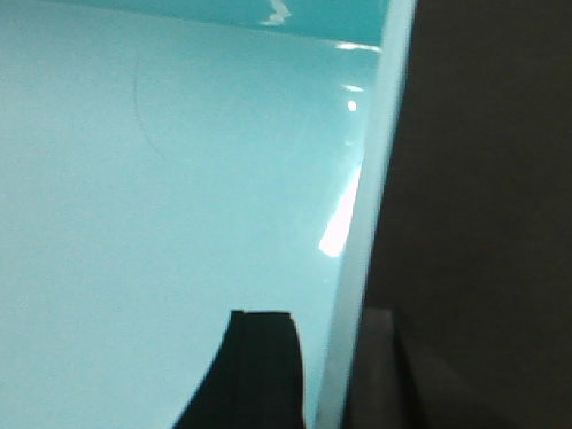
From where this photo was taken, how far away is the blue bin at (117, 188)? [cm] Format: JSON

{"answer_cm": 20.9}

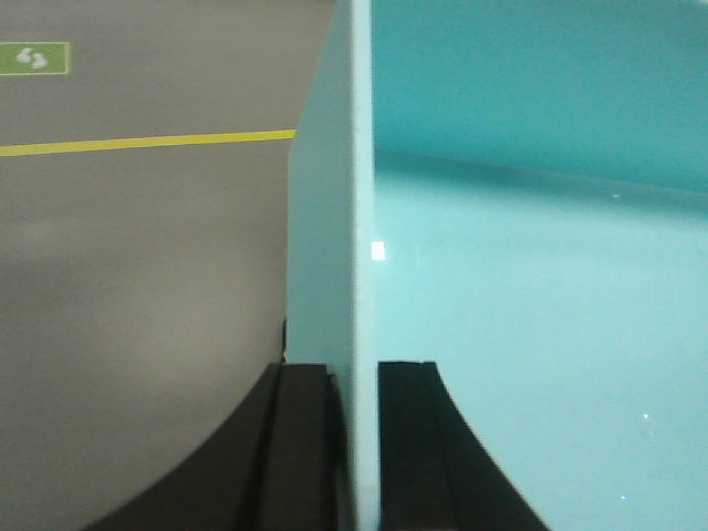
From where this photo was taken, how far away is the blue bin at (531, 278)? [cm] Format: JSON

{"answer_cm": 24.1}

